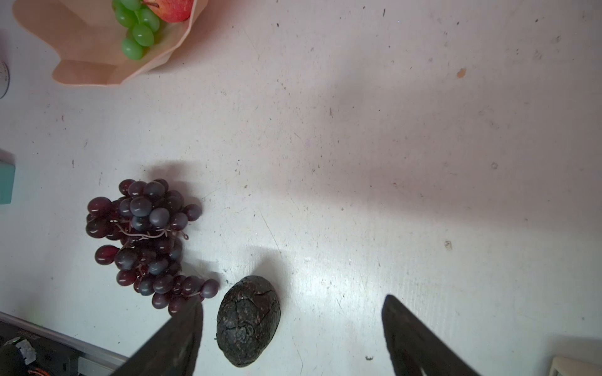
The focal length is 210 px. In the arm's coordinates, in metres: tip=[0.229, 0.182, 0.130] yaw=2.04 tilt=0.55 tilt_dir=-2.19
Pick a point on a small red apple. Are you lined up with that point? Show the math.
Small red apple: pixel (174, 13)
Going straight down, the gripper lands at: (321, 243)
Error right in the picture ~ -0.134 m
Error up in the picture ~ 0.210 m
Picture right, in the arm's axes = (cos(yaw), sin(yaw)) = (cos(2.04), sin(2.04)) = (-0.452, 0.892)
Picture up, in the arm's axes = (-sin(yaw), cos(yaw)) = (-0.892, -0.452)
Move = error right * picture right + error up * picture up = -0.134 * (-0.452, 0.892) + 0.210 * (-0.892, -0.452) = (-0.127, -0.214) m
Target = tip + move = (0.229, 0.182) + (-0.127, -0.214) = (0.102, -0.032) m
Distance to move = sqrt((-0.127)**2 + (-0.214)**2) = 0.249 m
Lined up (within 0.02 m)? 0.249 >= 0.02, so no
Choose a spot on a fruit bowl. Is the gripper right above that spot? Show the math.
Fruit bowl: pixel (78, 26)
Going straight down, the gripper lands at: (321, 243)
Error right in the picture ~ -0.272 m
Error up in the picture ~ 0.228 m
Picture right, in the arm's axes = (cos(yaw), sin(yaw)) = (cos(2.04), sin(2.04)) = (-0.452, 0.892)
Picture up, in the arm's axes = (-sin(yaw), cos(yaw)) = (-0.892, -0.452)
Move = error right * picture right + error up * picture up = -0.272 * (-0.452, 0.892) + 0.228 * (-0.892, -0.452) = (-0.080, -0.346) m
Target = tip + move = (0.229, 0.182) + (-0.080, -0.346) = (0.149, -0.164) m
Distance to move = sqrt((-0.080)**2 + (-0.346)**2) = 0.355 m
Lined up (within 0.02 m)? 0.355 >= 0.02, so no
